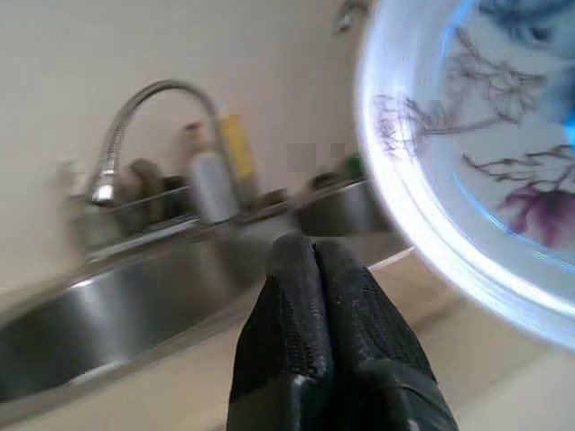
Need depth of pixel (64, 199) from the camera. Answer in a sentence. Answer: Measured from the camera, pixel (64, 199) is 65.6 centimeters away.
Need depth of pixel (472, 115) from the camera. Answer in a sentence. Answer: Measured from the camera, pixel (472, 115) is 16.4 centimeters away.
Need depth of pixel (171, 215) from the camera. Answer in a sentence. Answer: Measured from the camera, pixel (171, 215) is 66.6 centimeters away.
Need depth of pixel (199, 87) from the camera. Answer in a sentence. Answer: Measured from the camera, pixel (199, 87) is 75.3 centimeters away.
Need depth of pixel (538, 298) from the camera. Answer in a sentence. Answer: Measured from the camera, pixel (538, 298) is 14.8 centimeters away.
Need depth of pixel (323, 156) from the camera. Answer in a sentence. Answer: Measured from the camera, pixel (323, 156) is 86.7 centimeters away.
